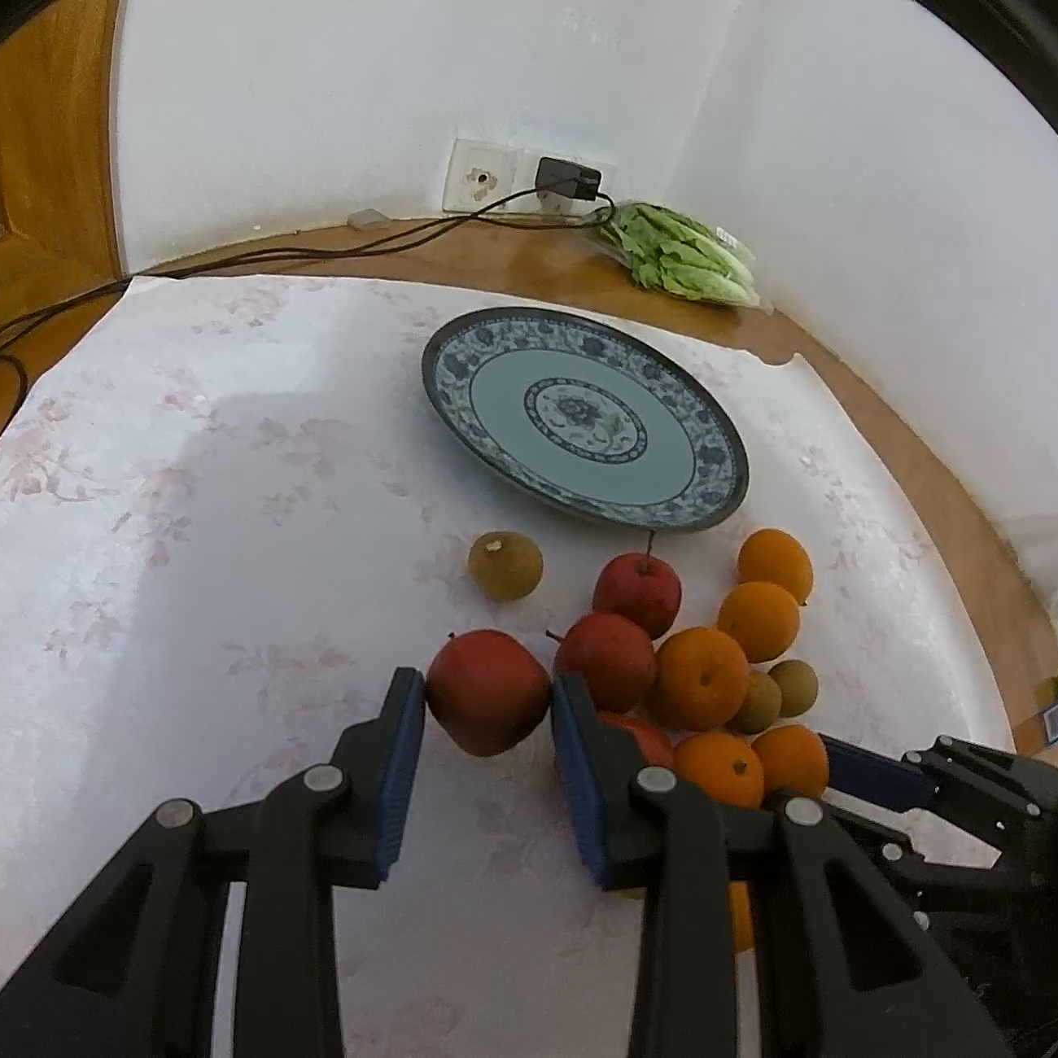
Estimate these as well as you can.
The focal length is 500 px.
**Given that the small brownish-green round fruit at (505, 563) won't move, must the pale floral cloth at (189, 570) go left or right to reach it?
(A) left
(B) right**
B

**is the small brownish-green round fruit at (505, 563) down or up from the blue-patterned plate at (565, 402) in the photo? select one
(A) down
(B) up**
A

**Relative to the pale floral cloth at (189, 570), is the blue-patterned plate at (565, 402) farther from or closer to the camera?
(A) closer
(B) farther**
B

